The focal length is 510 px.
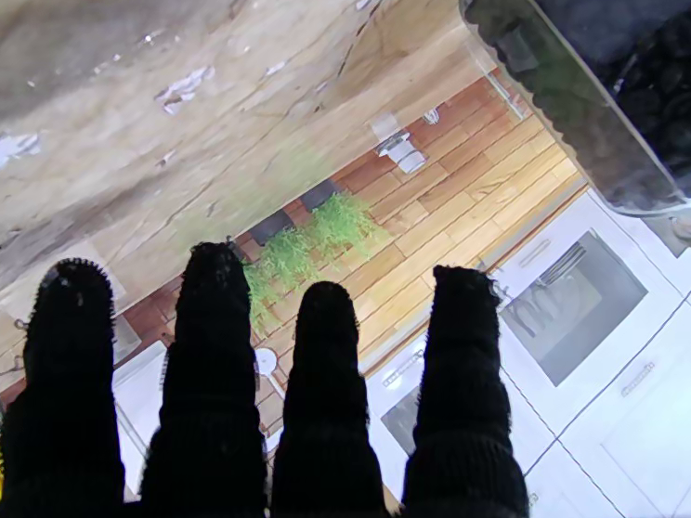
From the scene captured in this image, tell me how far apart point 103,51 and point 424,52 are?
0.247 meters

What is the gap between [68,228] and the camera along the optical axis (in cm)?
17.1

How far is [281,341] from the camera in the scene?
0.608 metres

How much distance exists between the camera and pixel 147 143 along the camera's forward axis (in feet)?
0.495

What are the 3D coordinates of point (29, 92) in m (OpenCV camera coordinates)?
(-0.062, -0.033, 0.092)

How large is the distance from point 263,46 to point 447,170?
0.621m

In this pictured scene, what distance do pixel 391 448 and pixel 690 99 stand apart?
1.744 feet

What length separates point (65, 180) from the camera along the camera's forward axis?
135 mm

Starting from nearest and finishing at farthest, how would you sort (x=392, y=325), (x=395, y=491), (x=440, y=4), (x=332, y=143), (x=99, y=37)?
(x=99, y=37) → (x=440, y=4) → (x=332, y=143) → (x=395, y=491) → (x=392, y=325)

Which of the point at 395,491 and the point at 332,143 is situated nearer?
the point at 332,143

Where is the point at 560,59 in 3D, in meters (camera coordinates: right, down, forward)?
(0.072, -0.068, 0.179)

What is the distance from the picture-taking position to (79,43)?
9.0cm

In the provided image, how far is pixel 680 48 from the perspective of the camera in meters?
0.157

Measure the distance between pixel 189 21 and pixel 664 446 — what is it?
0.817 metres

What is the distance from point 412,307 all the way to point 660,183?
0.496 meters

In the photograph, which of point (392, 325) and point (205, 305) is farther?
point (392, 325)

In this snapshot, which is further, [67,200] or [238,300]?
[67,200]

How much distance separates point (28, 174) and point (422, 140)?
670mm

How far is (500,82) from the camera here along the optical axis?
80.4 centimetres

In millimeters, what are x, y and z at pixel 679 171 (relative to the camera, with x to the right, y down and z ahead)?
(105, -28, 172)

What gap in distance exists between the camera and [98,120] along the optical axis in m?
0.119

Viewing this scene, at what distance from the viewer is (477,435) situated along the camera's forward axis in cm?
11.0

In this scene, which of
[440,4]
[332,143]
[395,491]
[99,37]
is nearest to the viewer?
[99,37]
